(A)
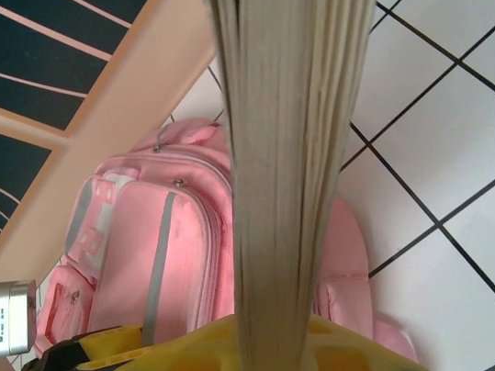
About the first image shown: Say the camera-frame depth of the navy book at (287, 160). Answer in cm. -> About 5 centimeters.
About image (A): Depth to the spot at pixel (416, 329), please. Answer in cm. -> About 27 centimeters.
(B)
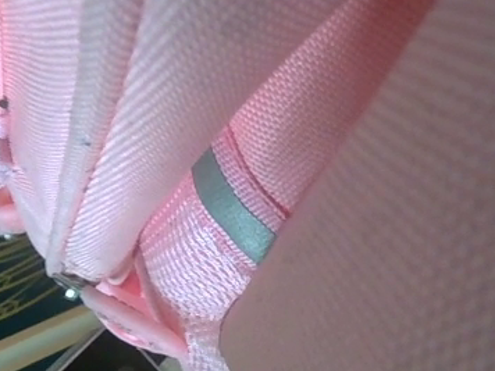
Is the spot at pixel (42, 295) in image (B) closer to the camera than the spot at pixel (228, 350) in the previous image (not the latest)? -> No.
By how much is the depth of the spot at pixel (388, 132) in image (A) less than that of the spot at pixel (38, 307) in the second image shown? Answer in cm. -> 40 centimeters.
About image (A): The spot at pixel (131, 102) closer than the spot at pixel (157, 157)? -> No.
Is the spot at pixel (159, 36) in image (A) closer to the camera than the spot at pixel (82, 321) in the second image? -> Yes.
